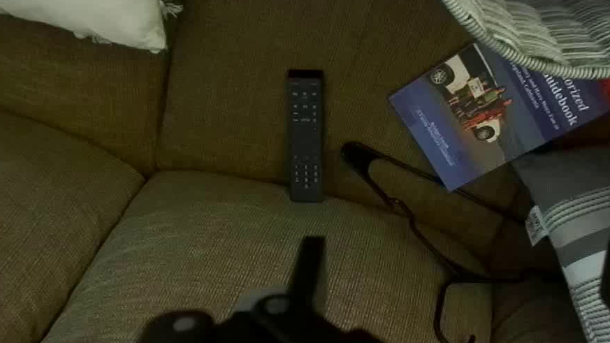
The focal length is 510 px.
What's the depth of the blue guidebook at pixel x=495, y=117 in this frame?
1: 17.8 inches
2: 35.0 inches
3: 25.0 inches
=> 3: 25.0 inches
The seat at pixel x=235, y=88 vs the point at x=592, y=305, which is nearer the lens?
1: the point at x=592, y=305
2: the seat at pixel x=235, y=88
=> 1: the point at x=592, y=305
Could you check if the point at x=350, y=267 is closer to the camera than 50 inches?
1: No
2: Yes
=> 2: Yes
